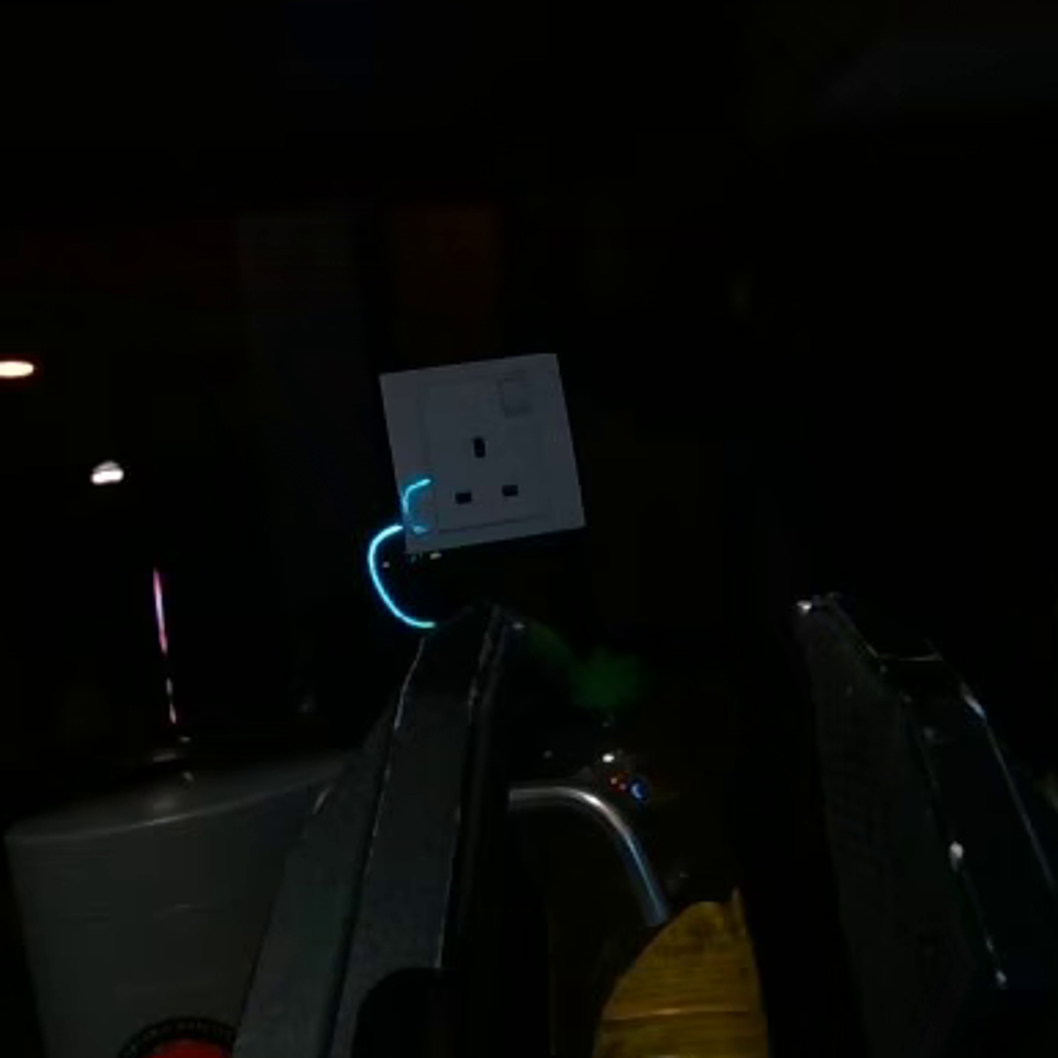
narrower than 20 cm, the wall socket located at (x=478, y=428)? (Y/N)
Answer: Y
